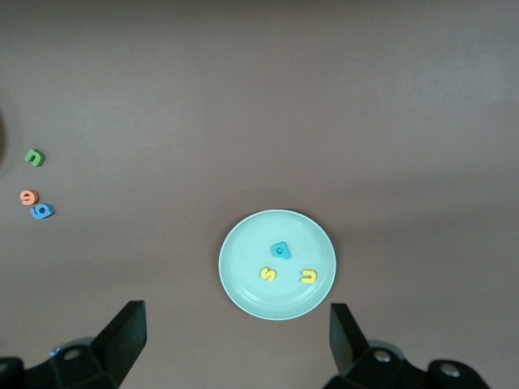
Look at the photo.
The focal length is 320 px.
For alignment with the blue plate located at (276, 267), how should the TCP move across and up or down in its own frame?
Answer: right by 1.6 in / down by 4.3 in
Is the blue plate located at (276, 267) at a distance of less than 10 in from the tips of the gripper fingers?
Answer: no
